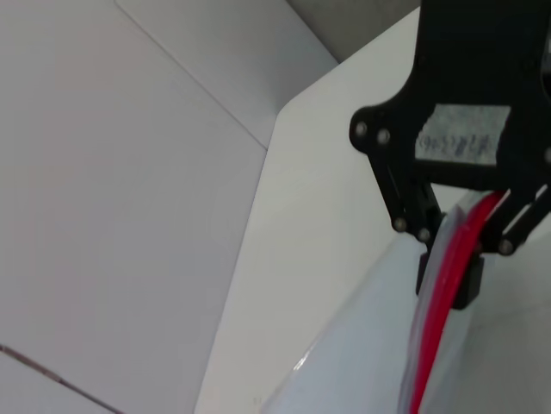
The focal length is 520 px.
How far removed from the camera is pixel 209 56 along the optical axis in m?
0.62

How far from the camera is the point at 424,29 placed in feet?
0.49

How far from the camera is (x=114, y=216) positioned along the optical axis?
0.45 m

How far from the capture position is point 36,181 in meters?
0.41

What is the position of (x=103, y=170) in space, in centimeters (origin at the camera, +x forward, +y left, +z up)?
(46.2, 14.5, 3.4)

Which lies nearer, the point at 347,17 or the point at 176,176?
the point at 176,176

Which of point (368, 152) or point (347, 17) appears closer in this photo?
point (368, 152)

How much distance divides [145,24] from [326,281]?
345 millimetres

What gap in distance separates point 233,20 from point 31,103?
1.095 ft

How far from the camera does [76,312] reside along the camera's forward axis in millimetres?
399

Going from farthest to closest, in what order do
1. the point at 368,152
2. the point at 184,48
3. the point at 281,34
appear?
the point at 281,34 > the point at 184,48 > the point at 368,152

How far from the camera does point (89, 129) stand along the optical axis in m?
0.47

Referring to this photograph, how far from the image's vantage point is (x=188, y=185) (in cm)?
53.0

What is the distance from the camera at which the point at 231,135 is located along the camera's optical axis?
0.61 meters

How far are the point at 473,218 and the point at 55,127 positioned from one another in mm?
379

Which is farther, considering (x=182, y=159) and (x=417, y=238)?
(x=182, y=159)

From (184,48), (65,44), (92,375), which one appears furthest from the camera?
(184,48)

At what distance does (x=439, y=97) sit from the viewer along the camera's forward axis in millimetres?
154

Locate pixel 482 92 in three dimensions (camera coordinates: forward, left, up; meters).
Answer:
(0.146, -0.059, 0.032)

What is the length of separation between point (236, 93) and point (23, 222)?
320 millimetres

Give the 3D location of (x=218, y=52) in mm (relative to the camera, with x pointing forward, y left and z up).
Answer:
(639, 62, 190)

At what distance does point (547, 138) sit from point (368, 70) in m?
0.46

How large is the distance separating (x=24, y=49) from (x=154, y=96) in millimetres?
129
